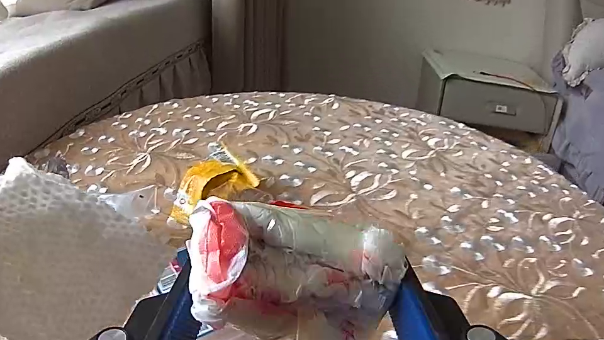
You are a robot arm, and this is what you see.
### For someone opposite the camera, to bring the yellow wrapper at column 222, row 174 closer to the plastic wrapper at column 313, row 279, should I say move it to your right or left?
Left.

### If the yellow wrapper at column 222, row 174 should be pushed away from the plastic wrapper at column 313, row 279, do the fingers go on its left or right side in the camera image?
Right.

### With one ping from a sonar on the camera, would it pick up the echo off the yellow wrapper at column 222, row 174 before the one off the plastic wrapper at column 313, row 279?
No.

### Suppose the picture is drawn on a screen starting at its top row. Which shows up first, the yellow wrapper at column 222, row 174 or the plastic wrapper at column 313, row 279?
The yellow wrapper.

